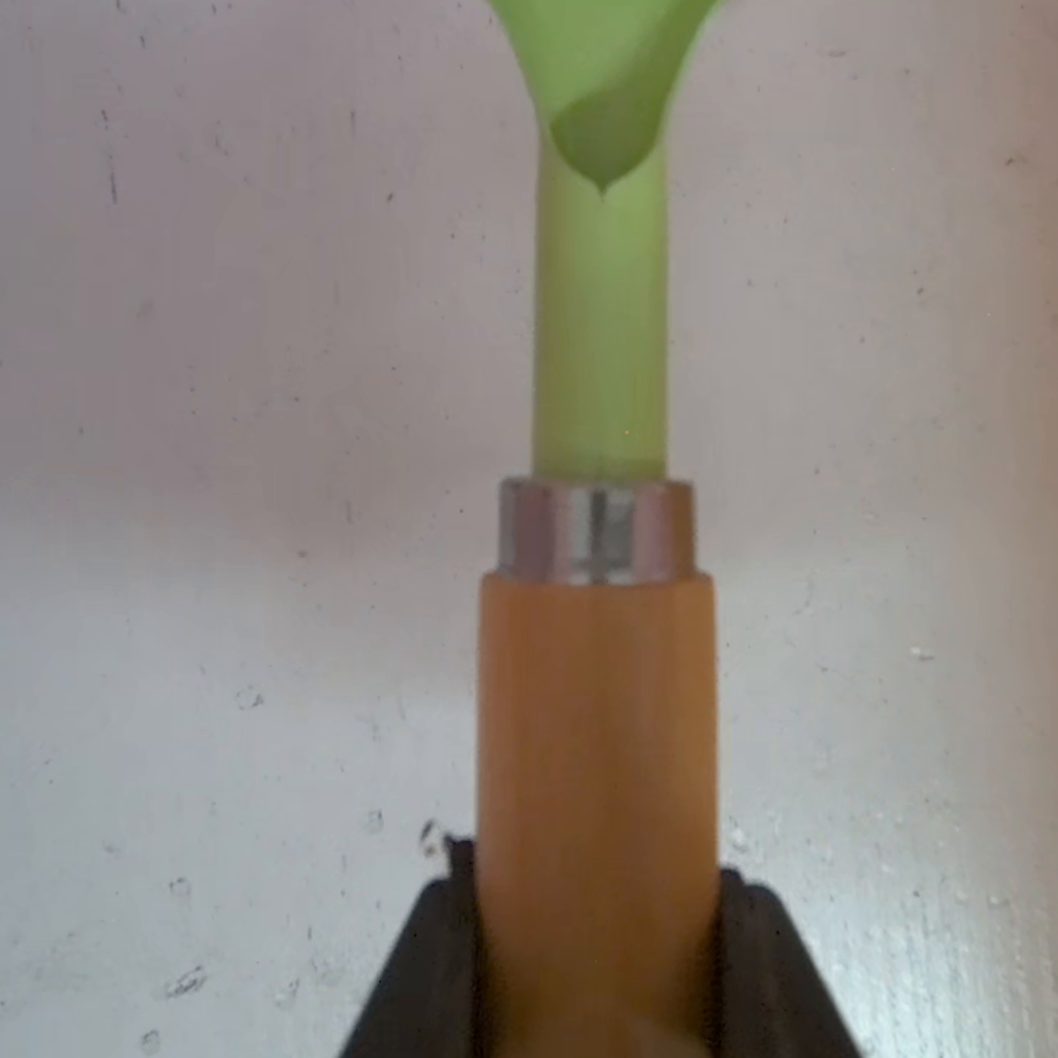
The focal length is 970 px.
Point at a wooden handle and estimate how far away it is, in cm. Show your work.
Position in the image: (598, 663)
Endpoints: (482, 922), (713, 922)
Size in the image = 713 − 482 = 231 px
Actual size ≈ 2.0 cm
Distance = focal length × actual size / size in the image = 970 × 2.0 / 231 = 8.4 cm
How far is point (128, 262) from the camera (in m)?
0.17
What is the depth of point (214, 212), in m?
0.17
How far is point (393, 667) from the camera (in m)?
0.17
